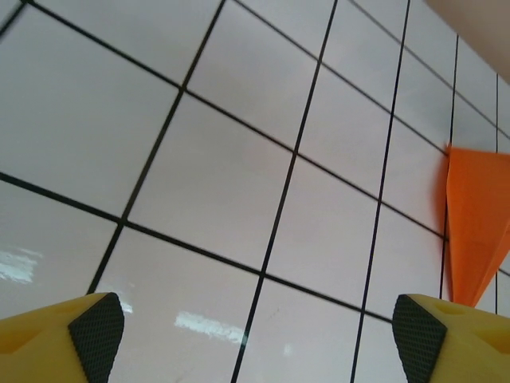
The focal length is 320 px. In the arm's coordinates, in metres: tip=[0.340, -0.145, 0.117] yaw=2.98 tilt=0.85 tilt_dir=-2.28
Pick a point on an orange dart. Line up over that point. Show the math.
Orange dart: pixel (479, 175)
Spot straight below the gripper: (163, 288)
Offset right in the picture: about 0.318 m
Offset up in the picture: about 0.108 m
Picture right, in the arm's axes = (cos(yaw), sin(yaw)) = (cos(2.98), sin(2.98)) = (-0.987, 0.161)
Picture up, in the arm's axes = (-sin(yaw), cos(yaw)) = (-0.161, -0.987)
Move = offset right * picture right + offset up * picture up = 0.318 * (-0.987, 0.161) + 0.108 * (-0.161, -0.987) = (-0.331, -0.055) m
Goal = tip + move = (0.340, -0.145) + (-0.331, -0.055) = (0.009, -0.200) m
Length of the move = sqrt((-0.331)^2 + (-0.055)^2) = 0.336 m
Lined up before moving (within 0.02 m)? 0.336 >= 0.02, so no
